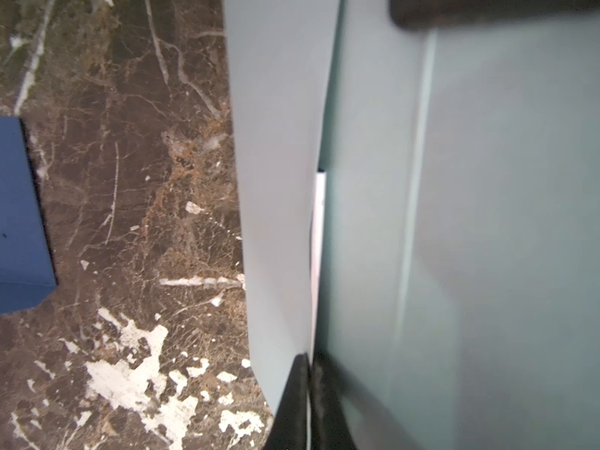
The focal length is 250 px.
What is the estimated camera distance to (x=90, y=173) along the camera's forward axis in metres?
0.170

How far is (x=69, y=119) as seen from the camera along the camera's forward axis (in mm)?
163

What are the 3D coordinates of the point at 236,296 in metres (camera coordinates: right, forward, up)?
(-0.044, 0.175, -0.046)

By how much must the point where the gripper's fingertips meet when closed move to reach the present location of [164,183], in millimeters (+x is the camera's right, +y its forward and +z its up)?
(-90, 68, 75)

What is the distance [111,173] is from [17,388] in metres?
0.211

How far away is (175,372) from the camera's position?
0.648 feet

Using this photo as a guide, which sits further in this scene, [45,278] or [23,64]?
[45,278]

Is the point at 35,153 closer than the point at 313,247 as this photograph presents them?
No

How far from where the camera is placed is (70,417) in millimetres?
225

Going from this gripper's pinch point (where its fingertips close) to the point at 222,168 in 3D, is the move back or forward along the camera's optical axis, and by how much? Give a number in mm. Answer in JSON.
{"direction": "forward", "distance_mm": 61}

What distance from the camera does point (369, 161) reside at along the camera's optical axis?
6.1cm

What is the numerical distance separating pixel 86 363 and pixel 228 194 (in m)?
0.181

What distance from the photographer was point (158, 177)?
0.535 ft

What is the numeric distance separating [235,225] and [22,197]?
14.9 centimetres

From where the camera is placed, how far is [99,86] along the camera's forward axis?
0.510 ft

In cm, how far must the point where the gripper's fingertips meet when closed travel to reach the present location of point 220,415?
15.5

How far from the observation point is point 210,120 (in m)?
0.151

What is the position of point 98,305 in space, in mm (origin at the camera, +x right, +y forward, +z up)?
(-149, 193, -56)

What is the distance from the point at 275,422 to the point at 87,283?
0.637ft

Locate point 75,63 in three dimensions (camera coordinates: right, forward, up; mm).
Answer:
(-133, 155, 90)

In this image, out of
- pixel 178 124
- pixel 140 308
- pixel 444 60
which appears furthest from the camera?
pixel 140 308

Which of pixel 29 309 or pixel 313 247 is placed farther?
pixel 29 309

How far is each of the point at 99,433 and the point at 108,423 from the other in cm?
1.6

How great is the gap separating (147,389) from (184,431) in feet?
0.148

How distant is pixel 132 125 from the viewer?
15.8 cm

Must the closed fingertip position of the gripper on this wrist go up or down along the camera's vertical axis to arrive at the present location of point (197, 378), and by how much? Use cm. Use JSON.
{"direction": "down", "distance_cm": 5.9}

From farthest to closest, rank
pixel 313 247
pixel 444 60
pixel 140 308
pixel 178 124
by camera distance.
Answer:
1. pixel 140 308
2. pixel 178 124
3. pixel 313 247
4. pixel 444 60
